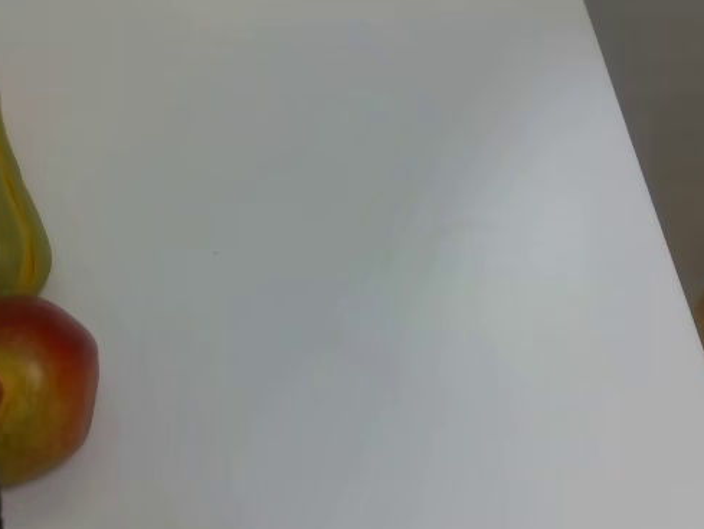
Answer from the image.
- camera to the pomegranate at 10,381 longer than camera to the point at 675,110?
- Nope.
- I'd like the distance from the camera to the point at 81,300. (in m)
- 0.443 meters.
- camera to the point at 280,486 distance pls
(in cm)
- 38.5 centimeters.
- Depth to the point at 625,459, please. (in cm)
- 40.0 centimeters.
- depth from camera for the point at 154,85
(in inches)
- 21.5 inches.
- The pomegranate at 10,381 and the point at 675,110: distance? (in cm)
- 71.6 centimeters.
